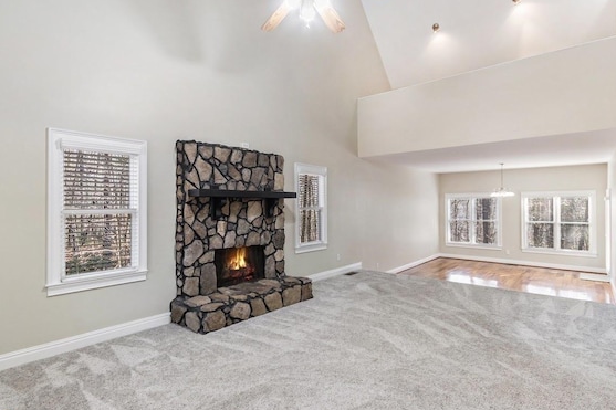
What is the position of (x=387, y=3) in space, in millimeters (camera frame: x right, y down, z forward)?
(1582, -4022, 6888)

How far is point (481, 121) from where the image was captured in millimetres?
5415

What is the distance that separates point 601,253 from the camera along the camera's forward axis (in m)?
8.80

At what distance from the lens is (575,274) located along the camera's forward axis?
863 cm

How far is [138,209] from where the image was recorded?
12.3 feet

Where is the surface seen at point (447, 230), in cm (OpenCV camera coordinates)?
(441, 80, 1113)

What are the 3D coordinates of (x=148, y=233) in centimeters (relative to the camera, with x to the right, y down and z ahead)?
(-179, 32, 386)

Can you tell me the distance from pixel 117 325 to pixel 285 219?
2.75m

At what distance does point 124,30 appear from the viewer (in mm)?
3594

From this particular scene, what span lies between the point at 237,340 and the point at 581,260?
31.1 feet

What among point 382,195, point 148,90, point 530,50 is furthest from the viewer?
point 382,195

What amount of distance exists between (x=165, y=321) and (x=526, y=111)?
5571 mm

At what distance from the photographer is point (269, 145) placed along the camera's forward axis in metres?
5.28

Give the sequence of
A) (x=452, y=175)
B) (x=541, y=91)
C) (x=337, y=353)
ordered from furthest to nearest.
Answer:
(x=452, y=175) → (x=541, y=91) → (x=337, y=353)

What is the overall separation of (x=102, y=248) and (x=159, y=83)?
1919 millimetres

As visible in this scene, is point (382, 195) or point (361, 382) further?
point (382, 195)

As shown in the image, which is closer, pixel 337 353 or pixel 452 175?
pixel 337 353

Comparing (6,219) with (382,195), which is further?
(382,195)

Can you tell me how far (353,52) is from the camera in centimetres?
697

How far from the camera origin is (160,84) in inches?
154

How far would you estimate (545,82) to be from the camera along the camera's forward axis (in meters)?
4.84

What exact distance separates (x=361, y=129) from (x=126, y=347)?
5.46 meters

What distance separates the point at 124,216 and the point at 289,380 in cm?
243
